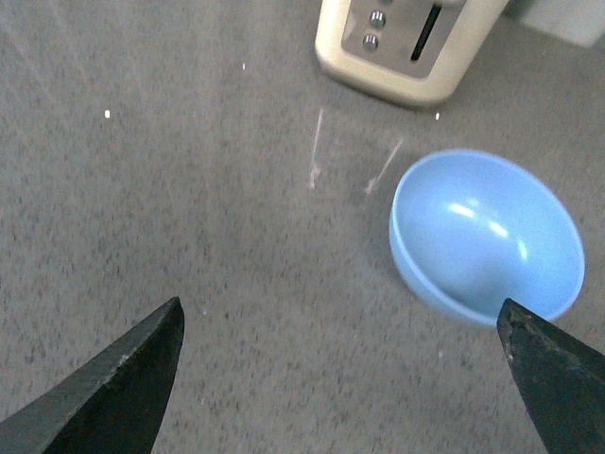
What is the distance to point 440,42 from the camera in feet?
1.008

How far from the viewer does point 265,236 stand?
292 mm

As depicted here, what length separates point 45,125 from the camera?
0.318m

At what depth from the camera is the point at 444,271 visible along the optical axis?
294 mm

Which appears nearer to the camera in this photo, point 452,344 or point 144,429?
point 144,429

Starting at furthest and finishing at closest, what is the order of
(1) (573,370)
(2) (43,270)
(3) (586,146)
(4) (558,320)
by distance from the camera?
(3) (586,146) → (4) (558,320) → (2) (43,270) → (1) (573,370)

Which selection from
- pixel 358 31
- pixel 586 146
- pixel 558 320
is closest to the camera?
pixel 558 320

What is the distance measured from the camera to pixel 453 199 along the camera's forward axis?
30.9 cm

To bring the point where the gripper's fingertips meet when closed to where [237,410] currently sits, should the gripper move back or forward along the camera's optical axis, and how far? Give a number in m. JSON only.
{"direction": "forward", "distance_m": 0.127}

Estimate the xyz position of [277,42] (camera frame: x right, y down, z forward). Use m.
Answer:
(-0.028, -0.211, 0.416)

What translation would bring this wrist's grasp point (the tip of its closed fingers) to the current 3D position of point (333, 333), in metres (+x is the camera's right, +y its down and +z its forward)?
(0.012, 0.048, 0.158)

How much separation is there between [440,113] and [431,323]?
0.227 meters

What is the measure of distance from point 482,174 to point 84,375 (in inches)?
11.74

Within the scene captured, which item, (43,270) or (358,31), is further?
(358,31)

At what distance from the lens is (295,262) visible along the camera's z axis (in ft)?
0.930

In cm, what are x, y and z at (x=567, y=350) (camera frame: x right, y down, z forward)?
(5.6, 2.5, 7.9)

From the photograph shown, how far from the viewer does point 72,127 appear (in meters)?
0.321

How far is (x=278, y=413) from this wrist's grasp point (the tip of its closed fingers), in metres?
0.159

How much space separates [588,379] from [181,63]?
406mm

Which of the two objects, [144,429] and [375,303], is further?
[375,303]

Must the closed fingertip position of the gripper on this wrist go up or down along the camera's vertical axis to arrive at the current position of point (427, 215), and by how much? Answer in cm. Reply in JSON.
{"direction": "up", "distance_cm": 3.6}

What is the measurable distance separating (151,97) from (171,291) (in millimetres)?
197

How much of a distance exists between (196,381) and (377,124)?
278 mm

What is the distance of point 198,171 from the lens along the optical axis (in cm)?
31.5

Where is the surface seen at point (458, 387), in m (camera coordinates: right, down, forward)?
(0.105, 0.104, 0.252)

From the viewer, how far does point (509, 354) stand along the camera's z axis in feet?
0.316

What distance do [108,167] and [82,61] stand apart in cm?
14.1
